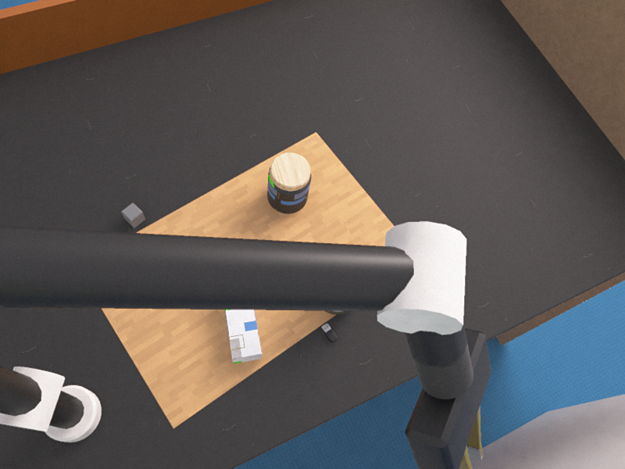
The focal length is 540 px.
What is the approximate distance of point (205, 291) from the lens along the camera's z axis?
0.32 metres

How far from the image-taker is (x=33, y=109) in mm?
1013

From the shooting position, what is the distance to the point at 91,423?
776 mm

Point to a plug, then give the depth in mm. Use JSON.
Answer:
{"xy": [330, 333], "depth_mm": 888}

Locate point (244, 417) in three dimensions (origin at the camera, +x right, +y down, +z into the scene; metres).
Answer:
(-0.103, 0.279, 0.830)

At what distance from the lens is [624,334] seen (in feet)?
6.18

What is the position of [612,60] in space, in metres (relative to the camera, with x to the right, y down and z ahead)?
(0.576, -0.334, 1.045)

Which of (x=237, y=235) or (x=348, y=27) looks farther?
(x=348, y=27)

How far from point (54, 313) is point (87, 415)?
182 millimetres

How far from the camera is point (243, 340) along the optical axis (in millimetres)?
838

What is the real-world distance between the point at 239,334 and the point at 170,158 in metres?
0.37

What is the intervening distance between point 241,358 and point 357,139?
0.48m

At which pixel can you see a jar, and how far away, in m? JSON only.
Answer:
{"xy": [288, 183], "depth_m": 0.890}

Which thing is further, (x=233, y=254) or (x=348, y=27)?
(x=348, y=27)

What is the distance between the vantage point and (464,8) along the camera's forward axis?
1.23 metres

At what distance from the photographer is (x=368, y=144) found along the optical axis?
1.06 meters

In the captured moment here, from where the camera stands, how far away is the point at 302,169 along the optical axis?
2.965 feet

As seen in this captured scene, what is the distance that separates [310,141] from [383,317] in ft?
2.33

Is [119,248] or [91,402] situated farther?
[91,402]

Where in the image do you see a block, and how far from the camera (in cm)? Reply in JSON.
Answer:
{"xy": [133, 215], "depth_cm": 91.4}
